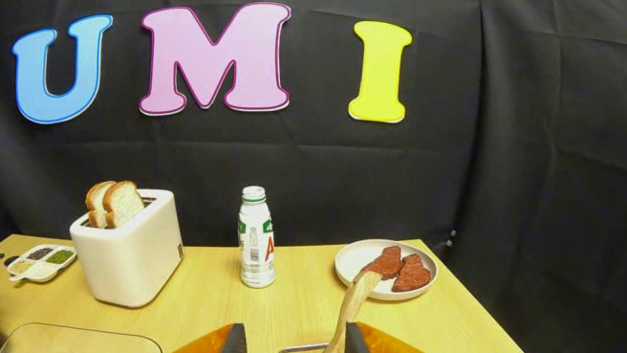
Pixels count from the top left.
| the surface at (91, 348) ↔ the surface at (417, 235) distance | 88.5cm |
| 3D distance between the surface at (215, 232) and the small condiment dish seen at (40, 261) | 45.7cm |
